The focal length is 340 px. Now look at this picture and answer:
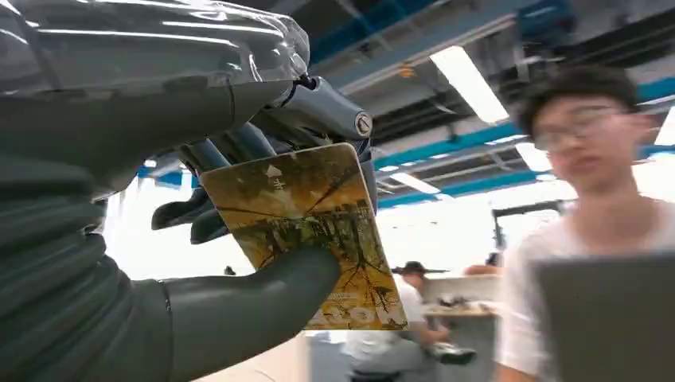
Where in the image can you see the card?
(307,231)

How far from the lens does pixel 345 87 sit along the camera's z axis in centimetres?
275.7

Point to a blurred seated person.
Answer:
[594,198]
